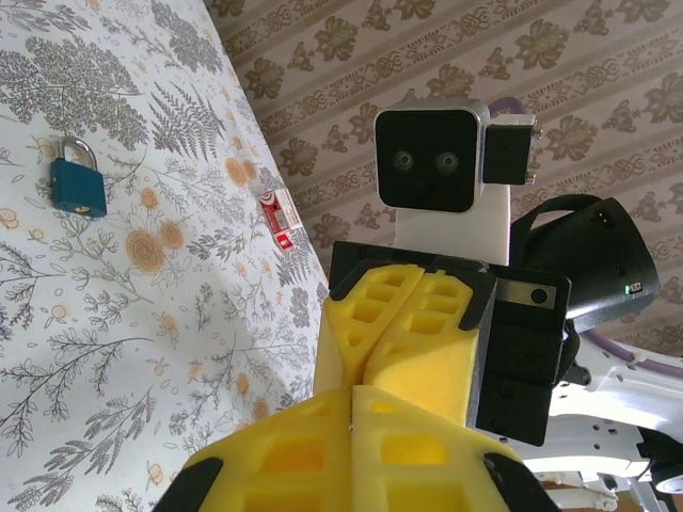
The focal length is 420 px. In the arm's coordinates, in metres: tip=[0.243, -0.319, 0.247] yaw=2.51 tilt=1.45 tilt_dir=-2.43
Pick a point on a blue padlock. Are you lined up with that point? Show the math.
Blue padlock: at (78, 185)
Spot straight below the gripper: left of the picture
Offset right in the picture ≈ -0.035 m (measured in the arm's xy plane; from this camera angle, the point appears right of the landing spot)
Offset up in the picture ≈ 0.219 m
Picture right, in the arm's axes = (cos(yaw), sin(yaw)) = (cos(2.51), sin(2.51)) = (-0.807, 0.590)
Picture up, in the arm's axes = (-sin(yaw), cos(yaw)) = (-0.590, -0.807)
Move = offset right · picture right + offset up · picture up = -0.035 · (-0.807, 0.590) + 0.219 · (-0.590, -0.807) = (-0.101, -0.197) m
Target = tip + move = (0.243, -0.319) + (-0.101, -0.197) = (0.142, -0.516) m
Length of the move = √((-0.101)² + (-0.197)²) = 0.221 m
Lined up (within 0.02 m)? 0.221 ≥ 0.02, so no
